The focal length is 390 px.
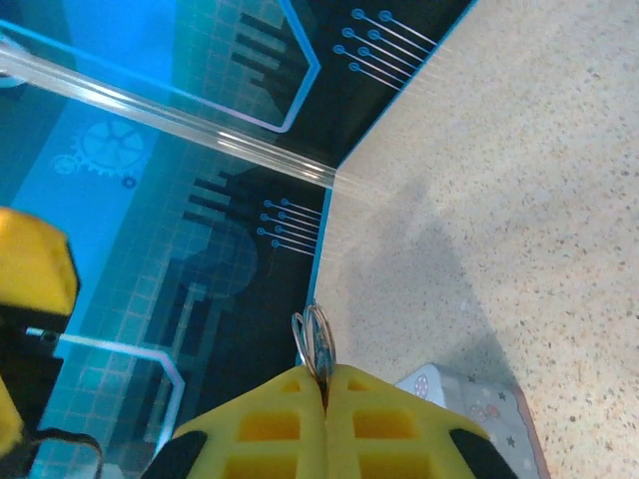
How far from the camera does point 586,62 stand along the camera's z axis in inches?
12.30

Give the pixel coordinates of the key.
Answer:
(321, 349)

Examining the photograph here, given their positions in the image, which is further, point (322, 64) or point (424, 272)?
point (322, 64)

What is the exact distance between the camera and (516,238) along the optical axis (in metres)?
0.328

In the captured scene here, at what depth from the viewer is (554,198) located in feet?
0.994

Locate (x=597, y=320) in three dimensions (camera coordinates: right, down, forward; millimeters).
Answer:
(174, 49, 243)

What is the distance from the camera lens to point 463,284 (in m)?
0.375

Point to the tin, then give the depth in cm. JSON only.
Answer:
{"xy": [469, 399], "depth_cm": 25.1}

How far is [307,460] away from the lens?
5.6cm

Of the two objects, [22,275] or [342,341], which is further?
[342,341]

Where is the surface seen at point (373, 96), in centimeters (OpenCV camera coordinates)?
(10.3, -28.7, 75.9)

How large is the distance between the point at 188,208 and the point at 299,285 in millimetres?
298

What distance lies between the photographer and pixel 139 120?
0.870 m

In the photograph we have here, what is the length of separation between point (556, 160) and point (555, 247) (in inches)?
2.99

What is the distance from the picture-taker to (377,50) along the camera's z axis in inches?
26.25

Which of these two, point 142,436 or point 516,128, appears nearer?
point 516,128

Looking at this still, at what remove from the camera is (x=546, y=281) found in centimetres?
28.7

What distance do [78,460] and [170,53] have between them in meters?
0.732

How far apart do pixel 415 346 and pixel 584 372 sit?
0.190 meters
